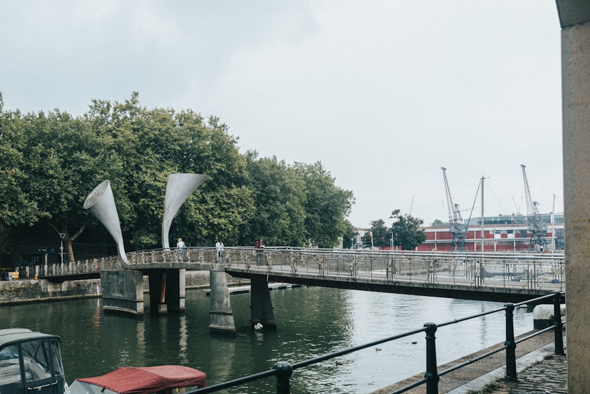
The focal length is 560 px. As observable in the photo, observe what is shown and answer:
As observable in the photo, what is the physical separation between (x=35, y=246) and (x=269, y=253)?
3624 cm

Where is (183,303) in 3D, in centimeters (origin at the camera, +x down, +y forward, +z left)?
(807, 4216, 841)

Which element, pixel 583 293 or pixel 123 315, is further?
pixel 123 315

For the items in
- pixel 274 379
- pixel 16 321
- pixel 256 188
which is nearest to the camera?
pixel 274 379

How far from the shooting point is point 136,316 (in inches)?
1550

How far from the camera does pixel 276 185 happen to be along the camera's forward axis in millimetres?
64812

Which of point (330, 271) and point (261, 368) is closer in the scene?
point (261, 368)

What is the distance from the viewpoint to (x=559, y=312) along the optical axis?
32.1 ft

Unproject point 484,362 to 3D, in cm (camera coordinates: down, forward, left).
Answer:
(278, 934, -318)

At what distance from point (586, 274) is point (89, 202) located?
38.7 meters

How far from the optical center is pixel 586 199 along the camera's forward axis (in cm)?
545

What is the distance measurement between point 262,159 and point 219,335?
3730 cm

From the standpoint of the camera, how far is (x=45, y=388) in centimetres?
1428

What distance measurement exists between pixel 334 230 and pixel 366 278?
162 ft

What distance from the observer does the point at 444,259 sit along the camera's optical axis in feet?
78.9

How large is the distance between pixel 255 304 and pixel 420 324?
9.75 meters

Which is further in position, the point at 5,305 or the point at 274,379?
the point at 5,305

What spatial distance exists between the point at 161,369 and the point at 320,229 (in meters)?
60.9

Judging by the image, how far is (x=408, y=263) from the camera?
2491cm

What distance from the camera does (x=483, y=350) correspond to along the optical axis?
1001cm

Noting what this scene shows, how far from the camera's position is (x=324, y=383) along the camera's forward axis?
20047mm

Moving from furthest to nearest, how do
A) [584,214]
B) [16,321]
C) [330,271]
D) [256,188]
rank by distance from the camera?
[256,188]
[16,321]
[330,271]
[584,214]

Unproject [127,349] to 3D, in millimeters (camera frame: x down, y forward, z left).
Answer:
(7436, 27141, 8168)
